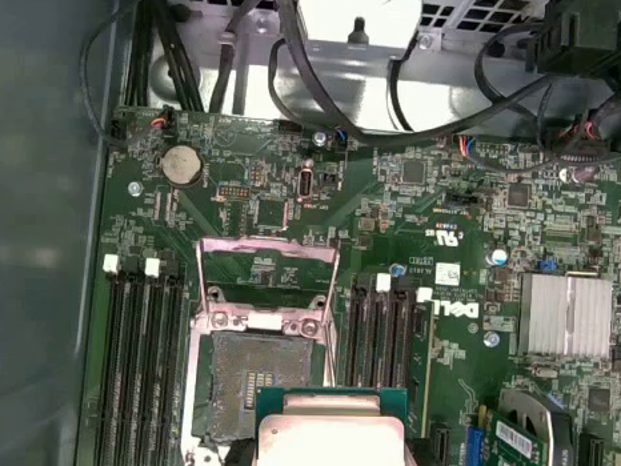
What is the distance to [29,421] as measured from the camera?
0.219 meters

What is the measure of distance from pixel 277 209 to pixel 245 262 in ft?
0.108

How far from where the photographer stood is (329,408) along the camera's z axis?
6.15 inches

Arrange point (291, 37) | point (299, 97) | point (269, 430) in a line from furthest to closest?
1. point (299, 97)
2. point (291, 37)
3. point (269, 430)

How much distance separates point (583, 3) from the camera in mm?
217

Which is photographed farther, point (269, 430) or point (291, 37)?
point (291, 37)

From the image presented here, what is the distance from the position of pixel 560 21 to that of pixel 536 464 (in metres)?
0.182

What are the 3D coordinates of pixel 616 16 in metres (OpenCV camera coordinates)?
(0.125, -0.089, 0.218)

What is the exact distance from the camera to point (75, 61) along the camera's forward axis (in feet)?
0.757

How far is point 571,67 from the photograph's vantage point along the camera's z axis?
0.237 m

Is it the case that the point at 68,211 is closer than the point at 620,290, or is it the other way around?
the point at 68,211

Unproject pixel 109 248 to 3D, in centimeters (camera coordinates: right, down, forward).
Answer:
(-10.5, 0.8, 27.4)

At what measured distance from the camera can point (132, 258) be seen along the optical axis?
10.22 inches

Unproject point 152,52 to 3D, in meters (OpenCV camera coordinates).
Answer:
(-0.090, -0.103, 0.300)

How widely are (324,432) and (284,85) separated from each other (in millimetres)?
205

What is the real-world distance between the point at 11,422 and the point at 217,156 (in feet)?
0.511

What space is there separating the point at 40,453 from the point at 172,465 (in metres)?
0.064

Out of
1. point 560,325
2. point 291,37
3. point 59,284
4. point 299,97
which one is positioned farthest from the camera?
point 299,97

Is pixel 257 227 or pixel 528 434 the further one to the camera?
pixel 257 227

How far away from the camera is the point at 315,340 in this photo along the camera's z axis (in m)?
0.274

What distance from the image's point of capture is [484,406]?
0.885ft

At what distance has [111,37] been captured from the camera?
27.2cm

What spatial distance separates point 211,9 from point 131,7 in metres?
0.048
